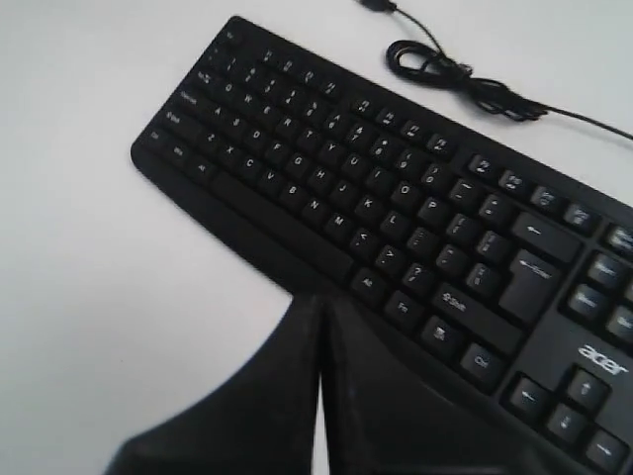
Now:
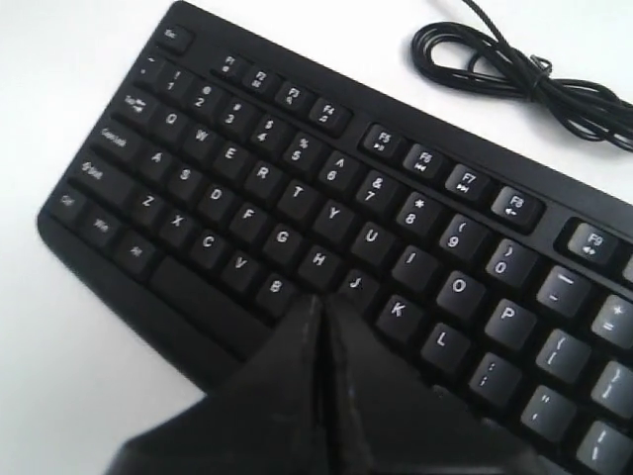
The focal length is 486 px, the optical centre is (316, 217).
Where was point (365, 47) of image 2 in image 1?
[358, 53]
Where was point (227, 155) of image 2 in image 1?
[264, 111]
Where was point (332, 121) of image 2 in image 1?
[333, 93]
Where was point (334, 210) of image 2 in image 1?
[332, 145]
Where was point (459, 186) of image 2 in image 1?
[408, 133]
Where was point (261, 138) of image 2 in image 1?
[287, 101]
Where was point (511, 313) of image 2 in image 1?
[434, 205]
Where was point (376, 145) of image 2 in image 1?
[360, 108]
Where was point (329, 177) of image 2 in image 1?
[330, 126]
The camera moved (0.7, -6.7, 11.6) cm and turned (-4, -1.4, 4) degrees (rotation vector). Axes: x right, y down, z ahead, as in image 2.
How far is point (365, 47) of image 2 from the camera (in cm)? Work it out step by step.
Match in image 1: (358, 53)
Lens distortion: small
Without the rotation = (358, 53) rotated by (4, 1.4, -4) degrees = (358, 11)
Parallax in y = 11 − 47 = -36 px
Pixels from centre = 11 − 217 = -206 px
Depth = (focal length × move down − pixels from centre × move ahead) / parallax = (486 × (-6.7) − (-206) × 11.6) / (-36) = (-3256.2 − (-2389.6)) / (-36) = -866.6 / (-36) = 24.1 cm
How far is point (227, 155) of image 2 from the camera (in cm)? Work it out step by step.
Match in image 1: (264, 111)
Lens distortion: small
Without the rotation = (264, 111) rotated by (4, 1.4, -4) degrees = (267, 79)
Parallax in y = 79 − 155 = -76 px
Pixels from centre = 79 − 217 = -138 px
Depth = (focal length × move down − pixels from centre × move ahead) / parallax = (486 × (-6.7) − (-138) × 11.6) / (-76) = (-3256.2 − (-1600.8)) / (-76) = -1655.4 / (-76) = 21.8 cm
